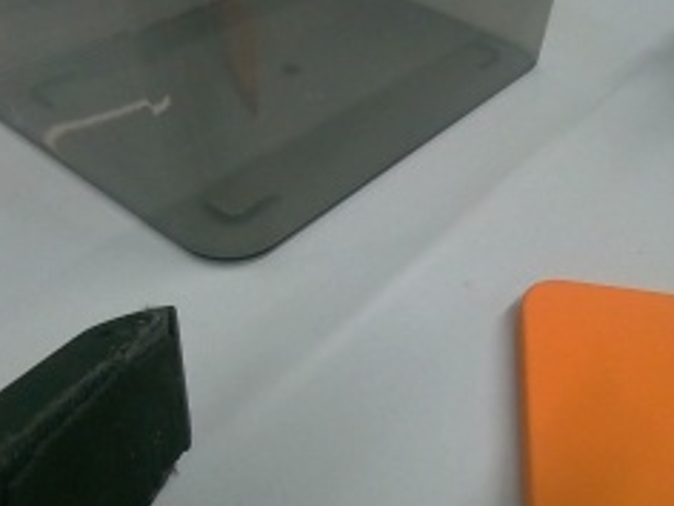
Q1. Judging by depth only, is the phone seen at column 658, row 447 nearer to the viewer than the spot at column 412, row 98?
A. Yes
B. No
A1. A

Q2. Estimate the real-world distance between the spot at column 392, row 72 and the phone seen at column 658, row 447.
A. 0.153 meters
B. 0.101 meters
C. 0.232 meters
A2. A

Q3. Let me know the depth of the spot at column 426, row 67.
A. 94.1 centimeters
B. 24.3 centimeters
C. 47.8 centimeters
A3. B

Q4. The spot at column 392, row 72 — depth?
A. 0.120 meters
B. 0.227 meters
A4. B

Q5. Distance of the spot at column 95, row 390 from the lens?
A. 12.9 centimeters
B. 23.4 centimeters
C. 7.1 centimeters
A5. C

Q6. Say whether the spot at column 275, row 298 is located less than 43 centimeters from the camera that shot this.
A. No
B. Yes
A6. B

